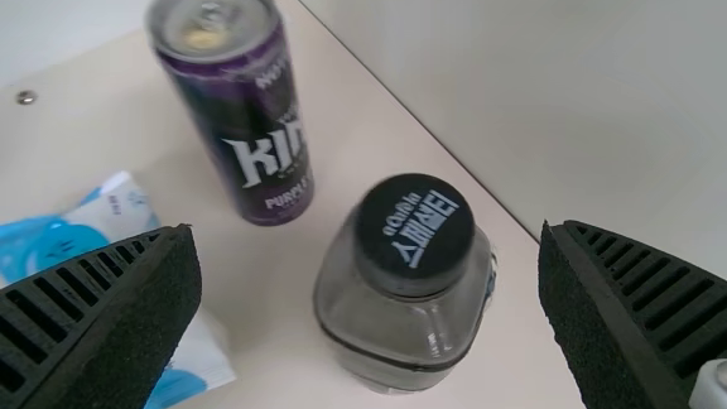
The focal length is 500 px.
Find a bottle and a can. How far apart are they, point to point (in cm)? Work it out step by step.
Bottle: pixel (408, 274), depth: about 14.7 cm
Can: pixel (215, 25), depth: about 20.9 cm
Difference across the image: about 12.6 cm
Depth difference = 20.9 - 14.7 = 6.2 cm
Distance = sqrt(difference across the image^2 + depth difference^2) = sqrt(12.6^2 + 6.2^2) = 14.0 cm
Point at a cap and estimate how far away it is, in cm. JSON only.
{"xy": [413, 225], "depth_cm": 15.4}
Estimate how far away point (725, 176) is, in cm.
20.1
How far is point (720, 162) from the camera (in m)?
0.200
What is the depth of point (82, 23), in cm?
37.8
